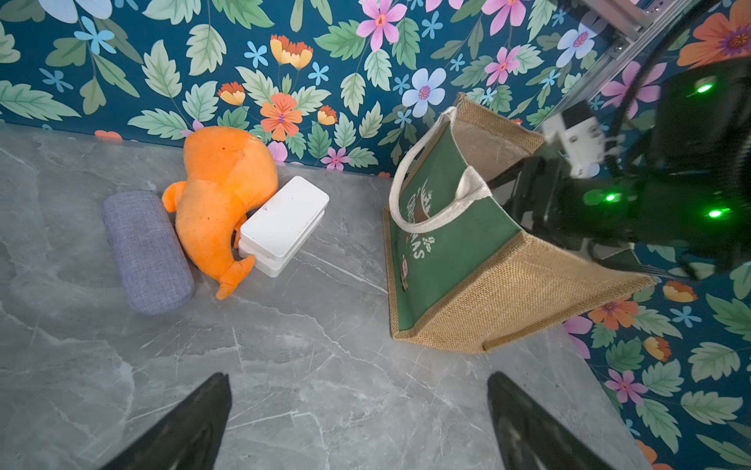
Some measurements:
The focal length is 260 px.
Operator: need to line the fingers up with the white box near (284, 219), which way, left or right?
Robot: My answer: left.
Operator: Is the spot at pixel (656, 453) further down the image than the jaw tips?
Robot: Yes.
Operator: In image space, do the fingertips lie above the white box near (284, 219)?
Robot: No.
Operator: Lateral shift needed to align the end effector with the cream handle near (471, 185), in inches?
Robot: It comes to 4.3 in to the right.
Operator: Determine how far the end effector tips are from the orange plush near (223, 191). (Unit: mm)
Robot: The orange plush near (223, 191) is 315 mm away.
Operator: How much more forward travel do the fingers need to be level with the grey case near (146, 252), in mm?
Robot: About 188 mm.
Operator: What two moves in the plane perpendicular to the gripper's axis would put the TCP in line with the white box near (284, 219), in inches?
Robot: To center the white box near (284, 219) on the tool axis, the gripper moves 4.3 in to the left and 2.2 in down.
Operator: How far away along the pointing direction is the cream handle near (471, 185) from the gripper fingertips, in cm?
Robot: 19.3 cm more.
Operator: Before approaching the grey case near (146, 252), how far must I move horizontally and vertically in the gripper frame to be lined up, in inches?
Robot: Go 9.3 in to the left and 2.3 in down.
